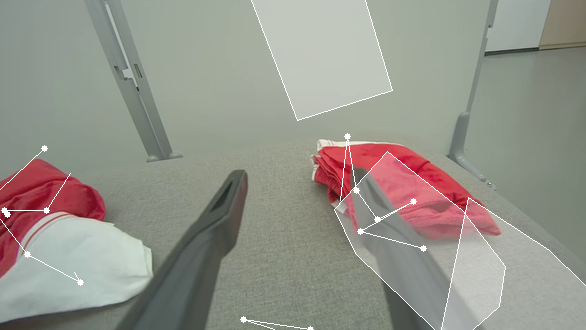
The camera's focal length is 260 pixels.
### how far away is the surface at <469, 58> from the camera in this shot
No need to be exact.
0.77 m.

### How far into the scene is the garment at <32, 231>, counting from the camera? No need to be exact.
0.24 m.

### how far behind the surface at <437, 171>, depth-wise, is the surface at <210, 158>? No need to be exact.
0.14 m.

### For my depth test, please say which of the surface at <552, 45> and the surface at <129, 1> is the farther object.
The surface at <552, 45>.

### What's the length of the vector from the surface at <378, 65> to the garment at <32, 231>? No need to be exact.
0.79 m.

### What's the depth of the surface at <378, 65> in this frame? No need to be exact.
0.74 m.

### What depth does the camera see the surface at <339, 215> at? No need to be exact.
0.30 m.

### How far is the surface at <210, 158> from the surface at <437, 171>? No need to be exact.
0.35 m.

